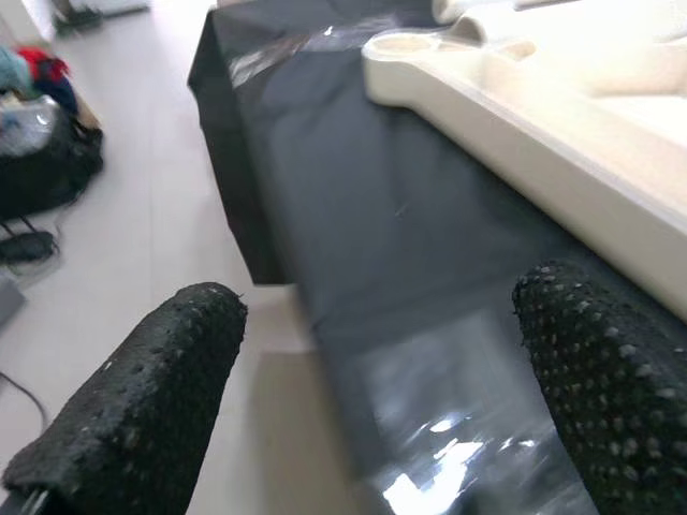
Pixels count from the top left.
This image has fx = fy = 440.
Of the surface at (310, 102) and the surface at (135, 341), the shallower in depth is the surface at (135, 341).
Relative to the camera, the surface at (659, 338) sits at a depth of 2.6 inches.
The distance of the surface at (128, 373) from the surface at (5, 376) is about 40.2 inches.
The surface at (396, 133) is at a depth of 11.7 inches.
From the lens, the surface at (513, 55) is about 12.0 inches away.
